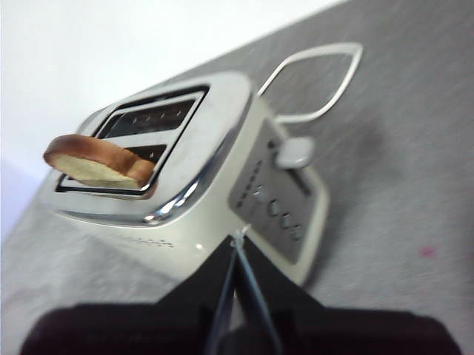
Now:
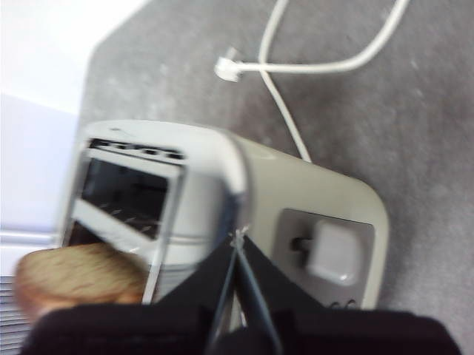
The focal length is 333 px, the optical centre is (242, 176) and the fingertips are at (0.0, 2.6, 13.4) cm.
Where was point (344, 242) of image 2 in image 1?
[302, 143]
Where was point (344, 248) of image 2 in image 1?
[302, 146]
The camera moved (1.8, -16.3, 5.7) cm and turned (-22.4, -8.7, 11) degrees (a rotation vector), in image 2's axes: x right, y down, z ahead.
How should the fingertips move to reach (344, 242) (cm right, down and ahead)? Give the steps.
Match in image 1: (302, 143)
Lens distortion: small
Corrected for the turn = (302, 143) rotated by (22.4, 8.7, -11) degrees = (346, -25)
Disparity in y = -25 - 242 = -267 px
Pixels from centre = -25 - 176 = -201 px
Depth = (focal length * move down - pixels from centre * move ahead) / disparity = (333 * (-16.3) - (-201) * 5.7) / (-267) = (-5427.9 - (-1145.7)) / (-267) = -4282.2 / (-267) = 16.0 cm
Right of the camera = (x - centre x) * depth / focal length = (344 - 242) * 16.0 / 333 = 4.9 cm
Down from the camera = (y - centre y) * depth / focal length = (242 - 176) * 16.0 / 333 = 3.2 cm
Offset = (right, down, depth) - fingertips = (4.9, 3.2, 16.0) - (0.0, 2.6, 13.4) = (4.9, 0.6, 2.6) cm
Between the fingers? no
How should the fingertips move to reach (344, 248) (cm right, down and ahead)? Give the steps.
Match in image 1: (302, 146)
Lens distortion: small
Corrected for the turn = (302, 146) rotated by (22.4, 8.7, -11) degrees = (346, -21)
Disparity in y = -21 - 248 = -269 px
Pixels from centre = -21 - 176 = -197 px
Depth = (focal length * move down - pixels from centre * move ahead) / disparity = (333 * (-16.3) - (-197) * 5.7) / (-269) = (-5427.9 - (-1122.9)) / (-269) = -4305 / (-269) = 16.0 cm
Right of the camera = (x - centre x) * depth / focal length = (344 - 242) * 16.0 / 333 = 4.9 cm
Down from the camera = (y - centre y) * depth / focal length = (248 - 176) * 16.0 / 333 = 3.5 cm
Offset = (right, down, depth) - fingertips = (4.9, 3.5, 16.0) - (0.0, 2.6, 13.4) = (4.9, 0.9, 2.6) cm
Between the fingers? no
